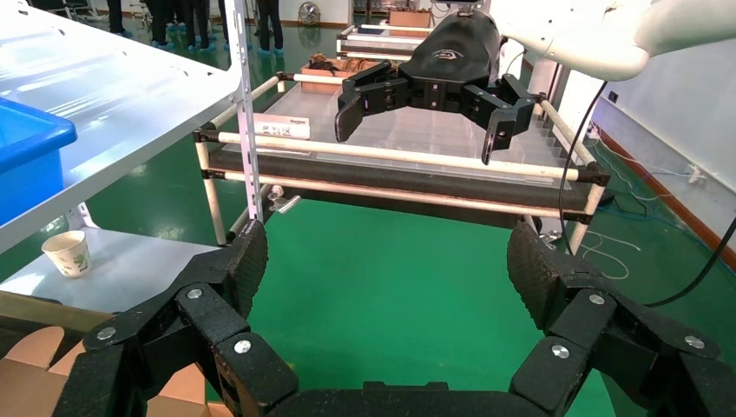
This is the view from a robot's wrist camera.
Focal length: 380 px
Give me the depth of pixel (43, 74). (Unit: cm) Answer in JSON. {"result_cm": 54.2}
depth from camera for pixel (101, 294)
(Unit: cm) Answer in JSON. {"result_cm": 75.2}
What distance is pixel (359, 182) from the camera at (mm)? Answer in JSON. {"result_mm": 1042}
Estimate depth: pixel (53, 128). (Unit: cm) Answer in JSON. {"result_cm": 31.8}
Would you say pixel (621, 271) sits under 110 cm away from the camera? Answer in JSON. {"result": false}
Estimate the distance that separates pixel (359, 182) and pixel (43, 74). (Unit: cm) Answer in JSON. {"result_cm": 67.9}
